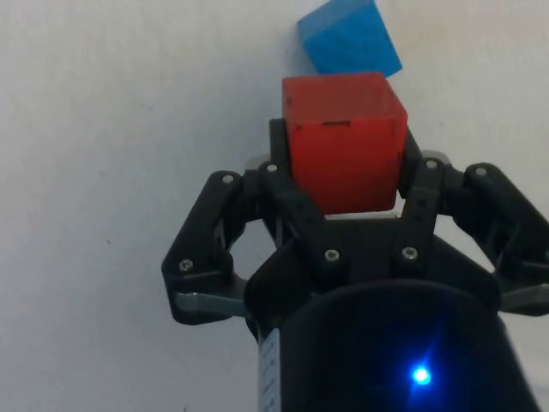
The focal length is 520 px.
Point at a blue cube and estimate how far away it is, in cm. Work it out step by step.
Position in the image: (352, 39)
Endpoints: (311, 59), (385, 27)
Size in pixels = sqrt((385 - 311)^2 + (59 - 27)^2) = 81 px
Actual size ≈ 4.9 cm
Depth = focal length * actual size / size in pixels = 520 * 4.9 / 81 = 31.5 cm
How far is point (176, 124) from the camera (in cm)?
40.7
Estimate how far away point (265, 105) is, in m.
0.402
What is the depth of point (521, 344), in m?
0.575
